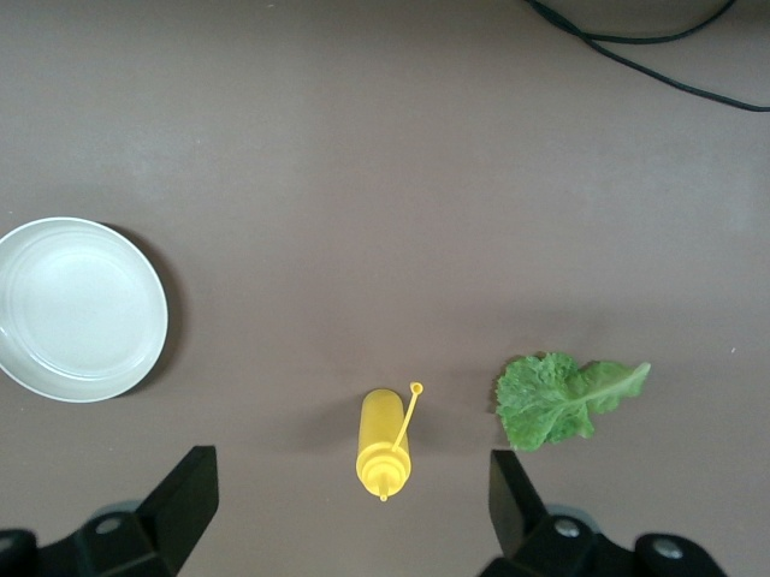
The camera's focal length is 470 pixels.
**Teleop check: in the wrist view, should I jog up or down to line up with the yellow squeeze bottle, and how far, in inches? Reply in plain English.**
About 4.5 inches down.

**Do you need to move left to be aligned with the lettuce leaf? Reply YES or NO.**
NO.

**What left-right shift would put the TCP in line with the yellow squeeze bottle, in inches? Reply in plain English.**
Roughly 0.3 inches right.

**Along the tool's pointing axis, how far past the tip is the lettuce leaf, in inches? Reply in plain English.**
13.8 inches more.

